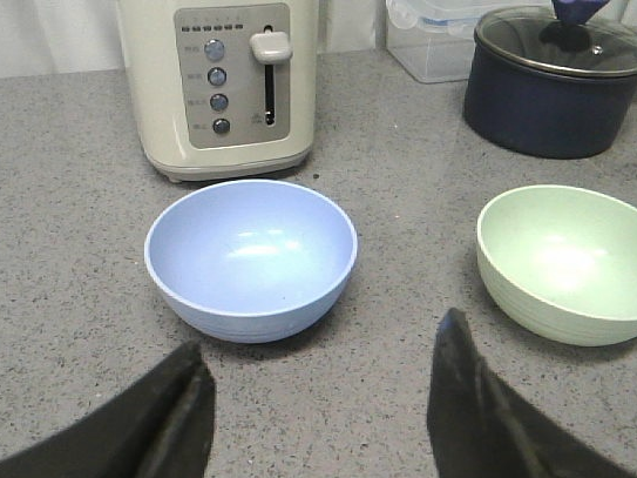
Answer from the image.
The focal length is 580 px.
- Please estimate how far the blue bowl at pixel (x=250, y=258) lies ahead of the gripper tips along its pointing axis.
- Approximately 30 centimeters
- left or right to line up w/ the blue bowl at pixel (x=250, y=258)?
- Left
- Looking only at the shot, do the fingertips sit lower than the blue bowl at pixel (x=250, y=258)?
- Yes
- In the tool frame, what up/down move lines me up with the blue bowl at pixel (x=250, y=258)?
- Down by 8 centimeters
